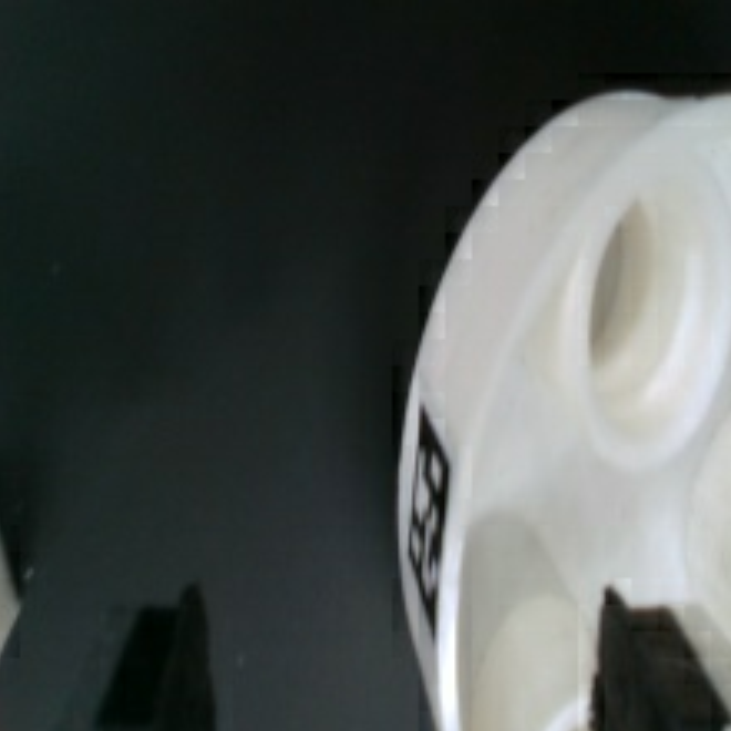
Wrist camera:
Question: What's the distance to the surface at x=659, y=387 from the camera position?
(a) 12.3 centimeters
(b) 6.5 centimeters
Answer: (a)

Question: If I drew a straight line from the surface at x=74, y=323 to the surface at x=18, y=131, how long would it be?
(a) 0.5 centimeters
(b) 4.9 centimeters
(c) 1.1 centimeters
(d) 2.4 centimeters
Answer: (d)

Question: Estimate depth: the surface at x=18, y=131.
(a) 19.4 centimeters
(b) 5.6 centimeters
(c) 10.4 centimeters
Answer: (c)

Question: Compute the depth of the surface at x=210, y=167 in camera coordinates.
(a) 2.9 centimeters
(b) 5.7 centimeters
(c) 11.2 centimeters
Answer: (c)

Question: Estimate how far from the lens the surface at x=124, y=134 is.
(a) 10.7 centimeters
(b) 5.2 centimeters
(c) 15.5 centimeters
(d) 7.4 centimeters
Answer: (a)

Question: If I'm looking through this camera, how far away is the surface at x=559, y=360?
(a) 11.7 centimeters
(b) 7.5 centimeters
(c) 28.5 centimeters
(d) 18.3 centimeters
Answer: (a)

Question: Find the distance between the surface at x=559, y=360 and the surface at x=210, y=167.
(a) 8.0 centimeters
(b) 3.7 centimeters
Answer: (a)

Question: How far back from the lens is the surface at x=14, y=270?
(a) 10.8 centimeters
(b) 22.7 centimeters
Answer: (a)

